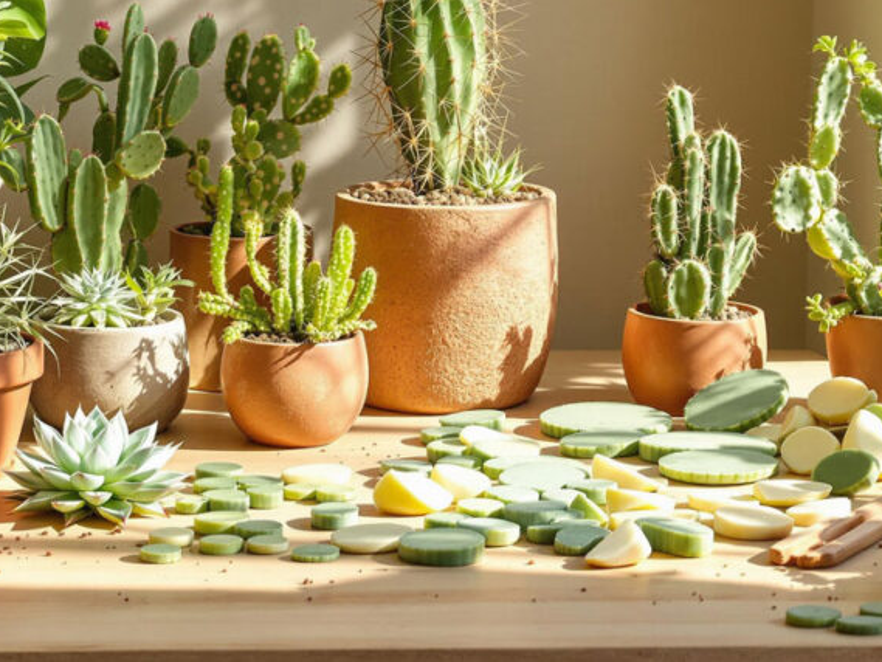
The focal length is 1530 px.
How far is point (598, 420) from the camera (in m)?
1.93
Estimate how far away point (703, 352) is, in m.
2.00
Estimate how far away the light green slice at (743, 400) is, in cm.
189.5
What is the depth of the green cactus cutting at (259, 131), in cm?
218.2
